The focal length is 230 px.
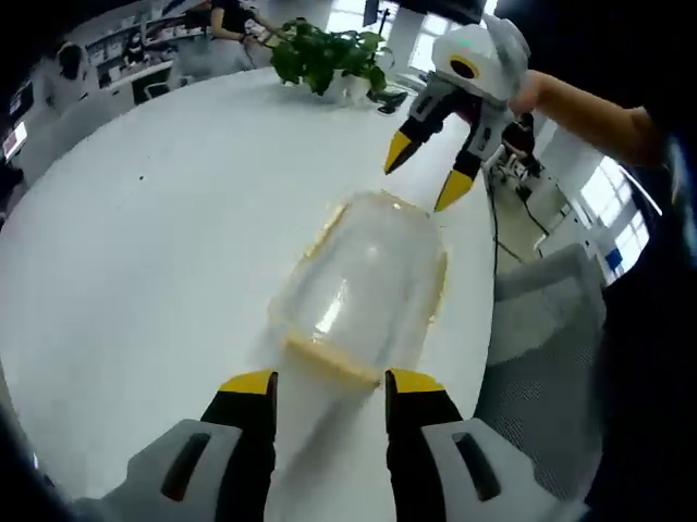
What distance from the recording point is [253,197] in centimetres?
28.7

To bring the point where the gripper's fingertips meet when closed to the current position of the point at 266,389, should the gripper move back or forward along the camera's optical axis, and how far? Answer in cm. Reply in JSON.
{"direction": "back", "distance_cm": 3.8}

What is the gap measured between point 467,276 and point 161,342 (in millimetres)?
391

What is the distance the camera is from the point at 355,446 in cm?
15.5

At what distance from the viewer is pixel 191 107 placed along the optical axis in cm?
44.8

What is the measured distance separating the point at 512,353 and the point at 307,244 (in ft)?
1.043

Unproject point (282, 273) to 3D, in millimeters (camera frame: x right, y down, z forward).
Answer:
(-61, 10, 236)

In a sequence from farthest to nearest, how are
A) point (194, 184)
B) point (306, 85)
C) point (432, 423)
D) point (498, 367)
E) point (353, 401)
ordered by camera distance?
1. point (306, 85)
2. point (194, 184)
3. point (498, 367)
4. point (353, 401)
5. point (432, 423)

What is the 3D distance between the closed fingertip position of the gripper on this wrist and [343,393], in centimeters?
8.7

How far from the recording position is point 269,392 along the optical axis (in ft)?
0.280

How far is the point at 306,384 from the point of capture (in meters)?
0.180

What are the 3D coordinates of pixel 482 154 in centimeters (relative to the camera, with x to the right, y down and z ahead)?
(13.7, -10.5, 17.5)

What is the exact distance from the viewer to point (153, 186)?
0.257m

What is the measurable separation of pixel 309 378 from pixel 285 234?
163 millimetres

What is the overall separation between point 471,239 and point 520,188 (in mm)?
4202

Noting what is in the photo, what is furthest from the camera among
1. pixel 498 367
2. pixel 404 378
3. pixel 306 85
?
pixel 306 85

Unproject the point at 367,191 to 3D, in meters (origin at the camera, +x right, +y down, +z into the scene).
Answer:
(0.041, -0.113, 0.352)

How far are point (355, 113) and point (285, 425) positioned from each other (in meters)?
0.724

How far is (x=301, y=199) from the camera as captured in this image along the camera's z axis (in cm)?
30.6

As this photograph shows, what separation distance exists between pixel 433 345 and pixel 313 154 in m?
0.359

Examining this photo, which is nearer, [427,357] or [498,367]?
[427,357]

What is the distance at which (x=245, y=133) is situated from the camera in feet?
1.272

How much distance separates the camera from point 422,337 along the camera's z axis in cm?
23.3

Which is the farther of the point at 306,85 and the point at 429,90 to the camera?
the point at 306,85

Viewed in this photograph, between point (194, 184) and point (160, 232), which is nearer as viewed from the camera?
point (160, 232)

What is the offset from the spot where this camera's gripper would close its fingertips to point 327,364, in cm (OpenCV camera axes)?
(-1.0, 4.1, 7.0)

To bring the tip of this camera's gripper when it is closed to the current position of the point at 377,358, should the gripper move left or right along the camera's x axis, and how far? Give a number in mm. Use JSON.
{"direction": "right", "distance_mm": 37}
